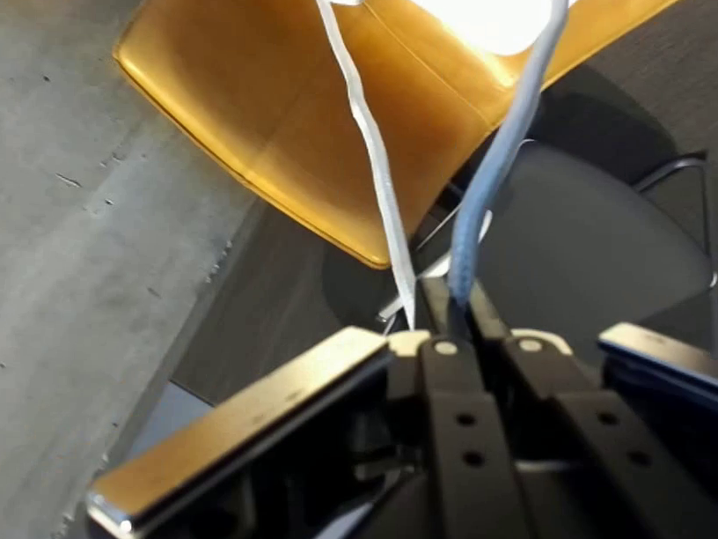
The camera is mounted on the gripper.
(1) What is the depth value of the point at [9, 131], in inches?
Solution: Looks like 24.0in.
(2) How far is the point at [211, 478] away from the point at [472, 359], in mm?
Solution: About 55mm apart.
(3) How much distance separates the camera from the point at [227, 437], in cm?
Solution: Approximately 9.8cm.
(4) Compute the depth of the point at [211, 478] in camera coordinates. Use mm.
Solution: Looks like 90mm.
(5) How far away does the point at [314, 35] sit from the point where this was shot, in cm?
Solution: Close to 70.4cm.
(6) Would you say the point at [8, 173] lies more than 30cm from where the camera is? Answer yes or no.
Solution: yes
